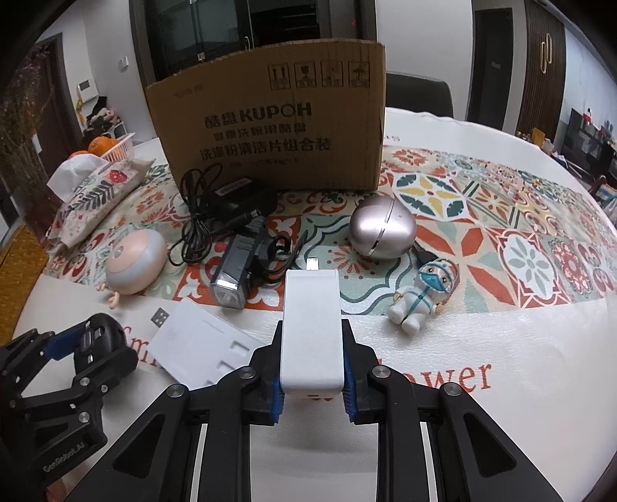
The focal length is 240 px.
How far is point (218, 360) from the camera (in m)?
0.116
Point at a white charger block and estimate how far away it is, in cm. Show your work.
Pixel: (311, 346)
Endpoints: (282, 333), (341, 333)
Size in the image = 341 - 282 = 59 px
Physical size ≈ 2.1 cm
Distance = focal length * physical size / size in the image = 240 * 2.1 / 59 = 8.5 cm
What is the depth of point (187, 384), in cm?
10.7
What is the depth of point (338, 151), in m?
0.193
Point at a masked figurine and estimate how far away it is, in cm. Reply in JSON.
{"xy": [416, 302], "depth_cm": 13.0}
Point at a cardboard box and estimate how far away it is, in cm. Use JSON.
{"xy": [292, 116], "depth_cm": 17.0}
